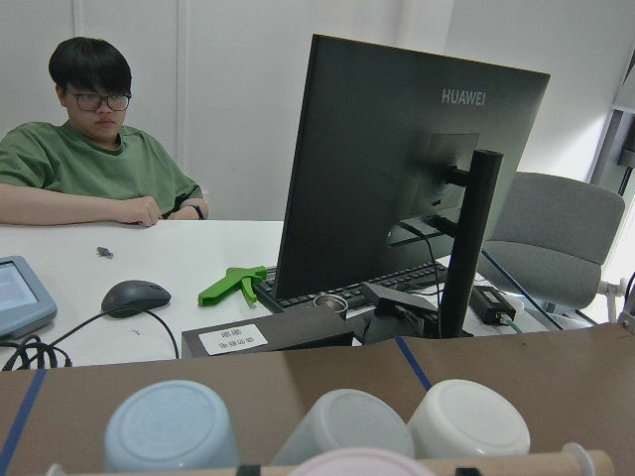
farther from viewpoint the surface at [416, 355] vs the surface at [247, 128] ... surface at [247, 128]
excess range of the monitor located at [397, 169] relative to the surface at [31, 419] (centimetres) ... 20.0
